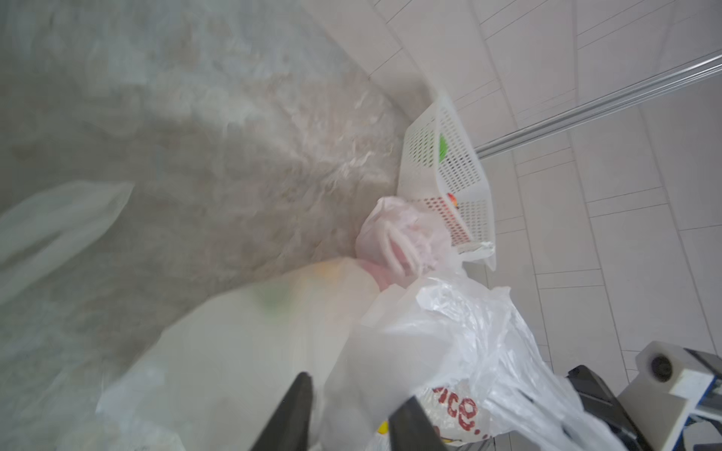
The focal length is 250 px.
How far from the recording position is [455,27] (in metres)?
0.456

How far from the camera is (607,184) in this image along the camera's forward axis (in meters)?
0.626

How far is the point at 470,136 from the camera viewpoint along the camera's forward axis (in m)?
0.748

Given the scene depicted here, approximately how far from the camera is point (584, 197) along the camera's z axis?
65.0 centimetres

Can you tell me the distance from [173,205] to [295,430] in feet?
0.707

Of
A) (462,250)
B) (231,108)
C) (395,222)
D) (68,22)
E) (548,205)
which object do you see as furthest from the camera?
(548,205)

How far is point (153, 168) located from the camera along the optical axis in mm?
209

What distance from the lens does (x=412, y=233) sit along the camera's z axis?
0.362 metres

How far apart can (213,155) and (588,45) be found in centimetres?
70.2

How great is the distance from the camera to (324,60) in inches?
16.04

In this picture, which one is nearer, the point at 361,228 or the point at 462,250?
the point at 361,228

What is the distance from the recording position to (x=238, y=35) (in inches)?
11.49

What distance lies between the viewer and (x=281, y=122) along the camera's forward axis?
1.045ft

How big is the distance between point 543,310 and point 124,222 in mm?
860

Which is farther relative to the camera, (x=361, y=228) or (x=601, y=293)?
(x=601, y=293)

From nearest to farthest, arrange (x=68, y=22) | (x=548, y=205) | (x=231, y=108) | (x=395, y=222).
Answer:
(x=68, y=22)
(x=231, y=108)
(x=395, y=222)
(x=548, y=205)

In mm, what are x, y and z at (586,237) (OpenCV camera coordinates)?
(592, 7, 638)

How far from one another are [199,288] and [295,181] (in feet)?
0.517

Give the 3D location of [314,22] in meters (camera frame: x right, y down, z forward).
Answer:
(-0.061, -0.320, 0.406)

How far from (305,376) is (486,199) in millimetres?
732

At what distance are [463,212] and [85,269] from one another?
747 mm

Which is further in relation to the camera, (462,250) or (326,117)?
(462,250)

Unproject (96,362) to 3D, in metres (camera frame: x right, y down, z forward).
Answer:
(-0.170, 0.079, 0.166)
